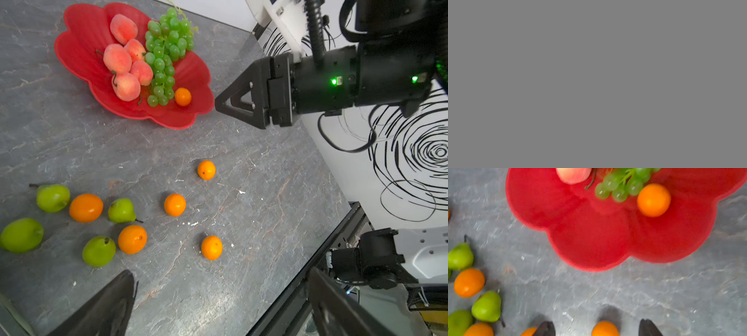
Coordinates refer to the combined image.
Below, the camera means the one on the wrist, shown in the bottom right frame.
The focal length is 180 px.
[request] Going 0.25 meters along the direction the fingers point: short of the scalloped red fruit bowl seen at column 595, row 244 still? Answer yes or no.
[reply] no
